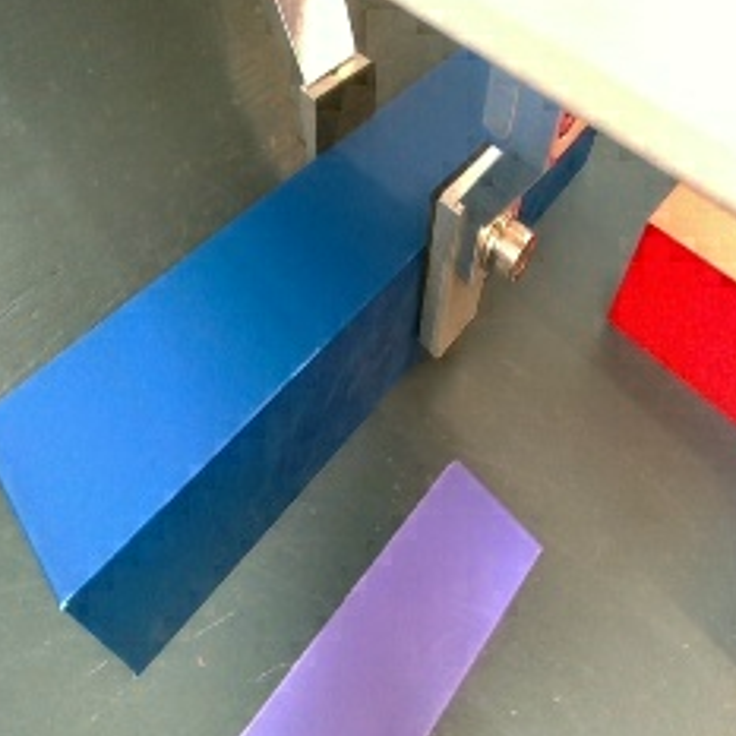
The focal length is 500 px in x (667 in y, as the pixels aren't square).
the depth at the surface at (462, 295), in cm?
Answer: 13.5 cm
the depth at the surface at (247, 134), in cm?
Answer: 16.1 cm
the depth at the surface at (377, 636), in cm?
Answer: 8.2 cm
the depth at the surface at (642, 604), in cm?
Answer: 11.5 cm
